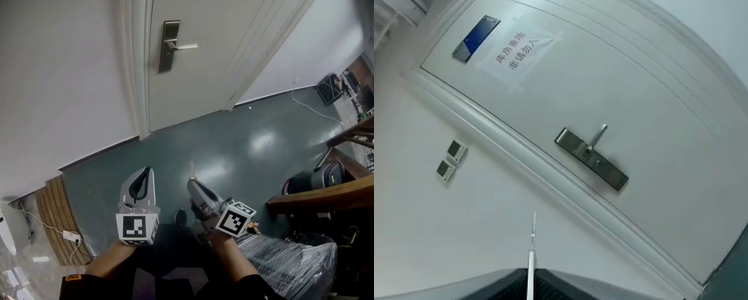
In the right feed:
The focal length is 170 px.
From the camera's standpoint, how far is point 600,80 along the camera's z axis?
704mm

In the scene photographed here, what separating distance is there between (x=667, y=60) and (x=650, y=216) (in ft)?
2.266

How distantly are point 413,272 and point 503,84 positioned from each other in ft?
3.757

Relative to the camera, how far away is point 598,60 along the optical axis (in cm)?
71.1

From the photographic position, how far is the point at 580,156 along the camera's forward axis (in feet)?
2.201

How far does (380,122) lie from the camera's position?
667 millimetres

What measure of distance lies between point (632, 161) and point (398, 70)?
131.9 centimetres

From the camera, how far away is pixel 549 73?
0.704 m

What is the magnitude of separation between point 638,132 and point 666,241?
501 mm

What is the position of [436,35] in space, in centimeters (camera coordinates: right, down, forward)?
(-63.8, -66.6, 71.9)

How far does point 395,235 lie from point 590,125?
46.72 inches

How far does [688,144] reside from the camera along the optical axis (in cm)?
69.0

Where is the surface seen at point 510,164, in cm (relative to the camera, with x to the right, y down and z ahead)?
(-20.3, 5.6, 66.4)

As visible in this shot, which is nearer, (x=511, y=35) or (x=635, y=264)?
(x=635, y=264)

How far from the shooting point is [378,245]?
1.948 feet

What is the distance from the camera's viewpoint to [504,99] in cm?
69.3

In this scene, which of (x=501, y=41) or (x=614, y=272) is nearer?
(x=614, y=272)

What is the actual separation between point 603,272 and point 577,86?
80.4cm

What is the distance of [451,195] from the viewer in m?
0.646

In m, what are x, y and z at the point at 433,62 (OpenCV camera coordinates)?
(-0.631, -0.488, 0.707)
